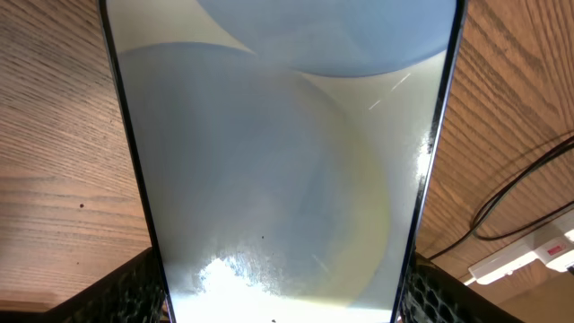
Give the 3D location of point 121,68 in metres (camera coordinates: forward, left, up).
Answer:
(0.063, 0.036, 0.020)

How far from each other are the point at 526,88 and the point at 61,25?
325 millimetres

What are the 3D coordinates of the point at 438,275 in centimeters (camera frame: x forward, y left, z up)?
(7.4, -3.8, -2.9)

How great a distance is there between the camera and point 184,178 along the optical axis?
0.240 ft

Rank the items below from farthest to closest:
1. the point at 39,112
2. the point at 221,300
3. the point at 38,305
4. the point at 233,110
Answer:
1. the point at 38,305
2. the point at 39,112
3. the point at 221,300
4. the point at 233,110

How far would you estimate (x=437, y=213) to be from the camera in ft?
1.16

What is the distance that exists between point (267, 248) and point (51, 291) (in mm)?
320

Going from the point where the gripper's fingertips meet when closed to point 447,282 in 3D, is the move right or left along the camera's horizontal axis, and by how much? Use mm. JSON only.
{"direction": "right", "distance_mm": 40}

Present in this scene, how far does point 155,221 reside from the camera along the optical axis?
0.259 ft

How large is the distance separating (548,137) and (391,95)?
341 mm

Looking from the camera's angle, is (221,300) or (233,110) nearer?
(233,110)

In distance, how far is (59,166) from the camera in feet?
0.63

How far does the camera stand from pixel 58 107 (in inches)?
6.48

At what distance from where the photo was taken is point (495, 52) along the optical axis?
8.20 inches

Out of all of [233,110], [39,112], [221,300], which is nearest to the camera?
[233,110]

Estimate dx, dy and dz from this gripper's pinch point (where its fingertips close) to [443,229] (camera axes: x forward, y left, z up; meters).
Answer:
(0.293, -0.209, -0.056)

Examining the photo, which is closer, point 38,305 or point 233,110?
point 233,110

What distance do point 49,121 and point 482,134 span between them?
0.34m

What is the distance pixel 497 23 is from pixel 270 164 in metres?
0.21

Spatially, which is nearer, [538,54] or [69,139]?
[69,139]

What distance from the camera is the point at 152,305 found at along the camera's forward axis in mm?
83

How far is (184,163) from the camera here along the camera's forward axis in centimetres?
7.2

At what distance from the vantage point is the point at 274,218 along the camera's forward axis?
0.253 feet

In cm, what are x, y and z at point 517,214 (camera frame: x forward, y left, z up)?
(41.2, -32.9, -7.6)

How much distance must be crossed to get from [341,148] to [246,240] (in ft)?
0.12

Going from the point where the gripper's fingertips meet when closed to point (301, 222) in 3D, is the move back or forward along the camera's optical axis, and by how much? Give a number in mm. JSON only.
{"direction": "back", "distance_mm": 18}

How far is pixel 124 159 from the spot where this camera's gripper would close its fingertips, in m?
0.16
